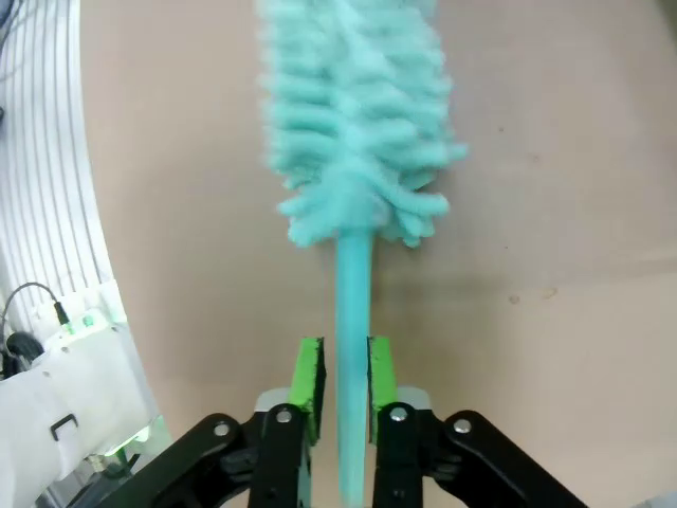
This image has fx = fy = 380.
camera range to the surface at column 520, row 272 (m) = 0.207
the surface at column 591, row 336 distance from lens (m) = 0.203
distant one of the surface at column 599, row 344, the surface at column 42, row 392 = surface at column 42, row 392
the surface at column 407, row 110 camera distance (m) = 0.151
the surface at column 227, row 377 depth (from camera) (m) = 0.252
